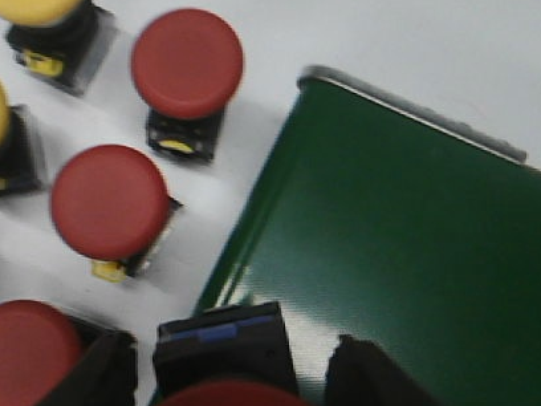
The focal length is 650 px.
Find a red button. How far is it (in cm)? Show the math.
Location: (186, 55)
Edges: (131, 64), (243, 64)
Size in pixels = 243 − 131 = 112 px
Real size ≈ 3.7 cm
Depth = focal length × real size / size in pixels = 650 × 3.7 / 112 = 21.5 cm
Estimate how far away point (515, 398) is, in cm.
21.0
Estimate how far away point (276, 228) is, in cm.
21.5
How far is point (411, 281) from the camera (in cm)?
21.4
